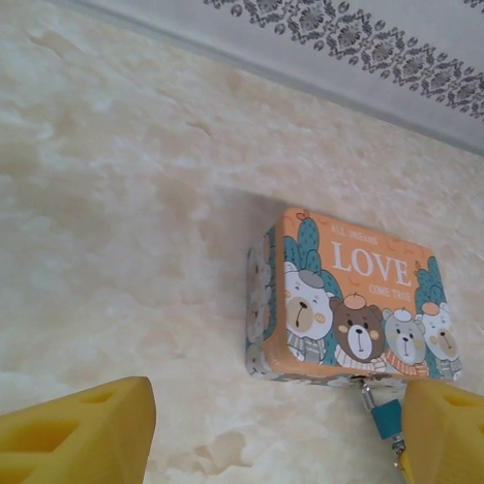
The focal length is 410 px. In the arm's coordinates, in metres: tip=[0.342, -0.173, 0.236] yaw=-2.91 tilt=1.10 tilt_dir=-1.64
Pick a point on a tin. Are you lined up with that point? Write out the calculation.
Tin: at (355, 300)
Spot straight below the gripper: (103, 465)
Gap right in the image ≈ 0.152 m
Gap up in the image ≈ 0.119 m
Image right, in the arm's axes = (cos(yaw), sin(yaw)) = (cos(-2.91), sin(-2.91)) = (-0.973, -0.230)
Image up, in the arm's axes = (-sin(yaw), cos(yaw)) = (0.230, -0.973)
Move = gap right · image right + gap up · image up = 0.152 · (-0.973, -0.230) + 0.119 · (0.230, -0.973) = (-0.121, -0.151) m
Target = tip + move = (0.342, -0.173) + (-0.121, -0.151) = (0.221, -0.324) m
Distance to move = √((-0.121)² + (-0.151)²) = 0.193 m
Lined up (within 0.02 m)? 0.193 ≥ 0.02, so no
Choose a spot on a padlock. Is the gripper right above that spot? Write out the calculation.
Padlock: at (386, 417)
Spot straight below the gripper: (103, 465)
Gap right in the image ≈ 0.199 m
Gap up in the image ≈ 0.039 m
Image right, in the arm's axes = (cos(yaw), sin(yaw)) = (cos(-2.91), sin(-2.91)) = (-0.973, -0.230)
Image up, in the arm's axes = (-sin(yaw), cos(yaw)) = (0.230, -0.973)
Move = gap right · image right + gap up · image up = 0.199 · (-0.973, -0.230) + 0.039 · (0.230, -0.973) = (-0.185, -0.084) m
Target = tip + move = (0.342, -0.173) + (-0.185, -0.084) = (0.157, -0.257) m
Distance to move = √((-0.185)² + (-0.084)²) = 0.203 m
Lined up (within 0.02 m)? 0.203 ≥ 0.02, so no
